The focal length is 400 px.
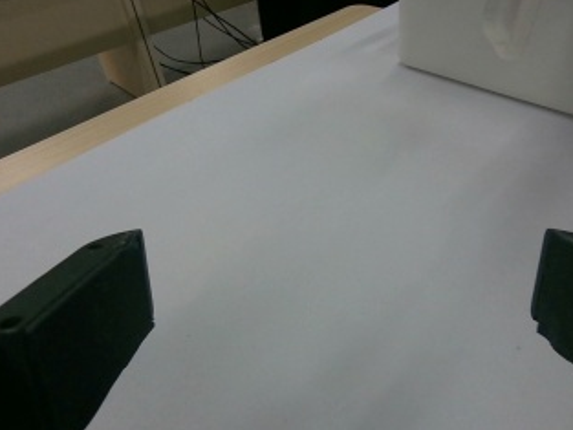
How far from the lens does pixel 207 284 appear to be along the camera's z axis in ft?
0.785

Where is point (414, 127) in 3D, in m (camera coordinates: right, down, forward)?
(0.113, -0.077, 0.341)

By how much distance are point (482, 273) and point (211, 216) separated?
0.179m

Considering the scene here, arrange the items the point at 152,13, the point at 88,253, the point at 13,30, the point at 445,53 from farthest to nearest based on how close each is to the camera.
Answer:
the point at 152,13 → the point at 13,30 → the point at 445,53 → the point at 88,253

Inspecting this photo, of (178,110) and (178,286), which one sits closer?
(178,286)

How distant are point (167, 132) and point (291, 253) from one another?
193 mm

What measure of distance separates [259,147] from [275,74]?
143 millimetres

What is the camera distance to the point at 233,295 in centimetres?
23.1

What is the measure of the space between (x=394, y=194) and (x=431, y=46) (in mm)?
191

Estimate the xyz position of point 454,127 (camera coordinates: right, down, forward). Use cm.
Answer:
(14.6, -7.6, 33.5)

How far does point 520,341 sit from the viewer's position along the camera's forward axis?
0.193 meters

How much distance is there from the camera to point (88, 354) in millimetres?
70

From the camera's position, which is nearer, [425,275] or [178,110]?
[425,275]

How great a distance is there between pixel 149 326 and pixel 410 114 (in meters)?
0.325

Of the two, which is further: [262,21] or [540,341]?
[262,21]

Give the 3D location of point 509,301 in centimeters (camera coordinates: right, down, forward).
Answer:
(12.3, 4.7, 21.0)

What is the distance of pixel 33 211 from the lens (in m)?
0.304

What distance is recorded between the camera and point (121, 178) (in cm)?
32.6

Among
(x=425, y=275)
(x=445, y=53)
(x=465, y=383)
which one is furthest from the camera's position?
(x=445, y=53)

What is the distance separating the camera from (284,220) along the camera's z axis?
0.272 meters

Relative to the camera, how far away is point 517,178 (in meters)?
0.282

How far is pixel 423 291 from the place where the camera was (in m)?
0.220

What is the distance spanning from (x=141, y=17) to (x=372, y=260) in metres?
1.615
